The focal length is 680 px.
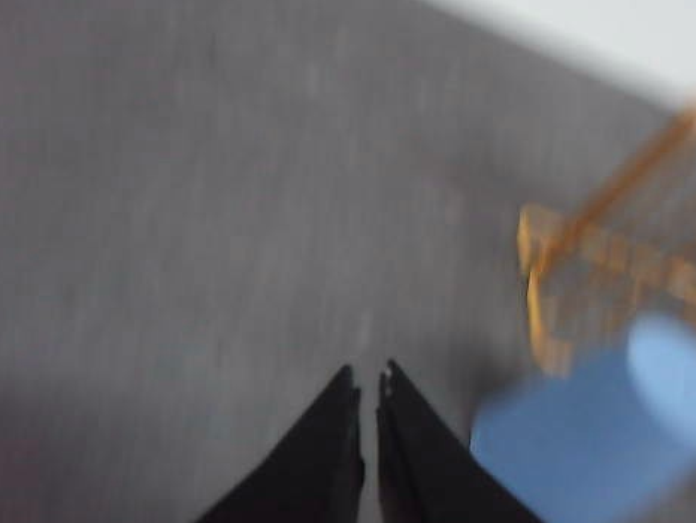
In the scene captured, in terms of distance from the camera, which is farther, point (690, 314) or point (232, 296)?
point (690, 314)

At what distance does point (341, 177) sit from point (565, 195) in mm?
213

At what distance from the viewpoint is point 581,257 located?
0.52 metres

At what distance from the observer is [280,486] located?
0.09m

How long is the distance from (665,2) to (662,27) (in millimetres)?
29

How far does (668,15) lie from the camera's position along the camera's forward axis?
718 mm

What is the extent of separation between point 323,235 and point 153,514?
7.66 inches

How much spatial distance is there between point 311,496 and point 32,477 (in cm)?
23.1

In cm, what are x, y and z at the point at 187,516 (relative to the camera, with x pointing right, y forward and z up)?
(-6.5, 28.7, -10.4)

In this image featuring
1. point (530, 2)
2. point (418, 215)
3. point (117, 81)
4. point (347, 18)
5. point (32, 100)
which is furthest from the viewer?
point (530, 2)

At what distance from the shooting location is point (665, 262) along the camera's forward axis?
55.7 centimetres

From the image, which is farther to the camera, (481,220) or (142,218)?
(481,220)

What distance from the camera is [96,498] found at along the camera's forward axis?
10.94 inches

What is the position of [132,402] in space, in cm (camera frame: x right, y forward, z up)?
(-9.5, 30.8, -6.2)

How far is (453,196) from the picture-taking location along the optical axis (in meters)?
0.50

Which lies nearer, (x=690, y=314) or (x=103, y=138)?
(x=103, y=138)

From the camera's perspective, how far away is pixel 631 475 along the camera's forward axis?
280mm

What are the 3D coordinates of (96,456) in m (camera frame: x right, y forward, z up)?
(-0.103, 0.288, -0.080)

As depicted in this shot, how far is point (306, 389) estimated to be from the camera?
1.141 feet

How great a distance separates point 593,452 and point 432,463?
222 millimetres

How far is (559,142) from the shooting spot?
0.62 metres

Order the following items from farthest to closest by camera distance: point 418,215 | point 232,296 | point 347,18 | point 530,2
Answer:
point 530,2
point 347,18
point 418,215
point 232,296

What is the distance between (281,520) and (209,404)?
25.2 cm
